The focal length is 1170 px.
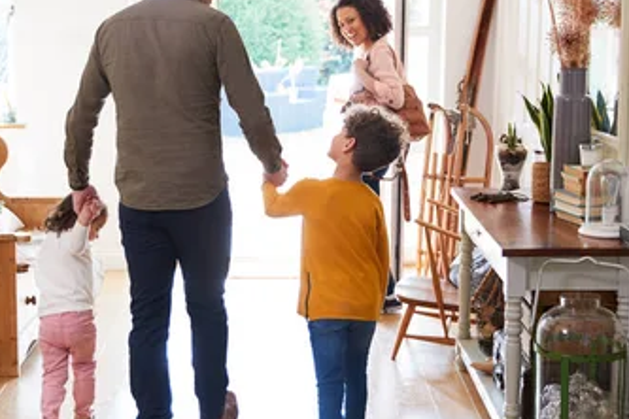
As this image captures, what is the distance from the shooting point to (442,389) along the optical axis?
4.66 metres

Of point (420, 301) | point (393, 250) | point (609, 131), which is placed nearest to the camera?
point (609, 131)

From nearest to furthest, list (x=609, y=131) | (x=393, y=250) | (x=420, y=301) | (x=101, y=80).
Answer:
(x=101, y=80) < (x=609, y=131) < (x=420, y=301) < (x=393, y=250)

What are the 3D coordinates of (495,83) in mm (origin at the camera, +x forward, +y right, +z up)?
(6577, 1026, 711)

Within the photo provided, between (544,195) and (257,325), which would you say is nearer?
(544,195)

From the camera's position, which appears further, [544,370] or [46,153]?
[46,153]

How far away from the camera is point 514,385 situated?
12.3ft

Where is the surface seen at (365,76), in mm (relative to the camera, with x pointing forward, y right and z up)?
(5317, 233, 607)

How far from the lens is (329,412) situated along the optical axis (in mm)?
3406

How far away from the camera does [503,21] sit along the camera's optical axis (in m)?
6.36

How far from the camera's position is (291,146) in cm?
1058

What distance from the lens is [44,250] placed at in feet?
13.2

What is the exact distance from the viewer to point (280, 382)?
474 cm

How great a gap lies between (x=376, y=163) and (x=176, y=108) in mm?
590

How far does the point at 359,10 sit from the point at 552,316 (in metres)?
2.23

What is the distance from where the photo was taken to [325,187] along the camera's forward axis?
10.8 ft

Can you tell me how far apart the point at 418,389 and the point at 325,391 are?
4.33ft

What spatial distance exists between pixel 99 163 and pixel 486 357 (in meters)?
3.09

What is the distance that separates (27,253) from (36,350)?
0.44m

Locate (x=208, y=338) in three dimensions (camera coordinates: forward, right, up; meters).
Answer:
(3.67, -0.33, -0.40)

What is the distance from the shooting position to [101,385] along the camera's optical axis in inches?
185

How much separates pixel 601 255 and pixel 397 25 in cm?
274
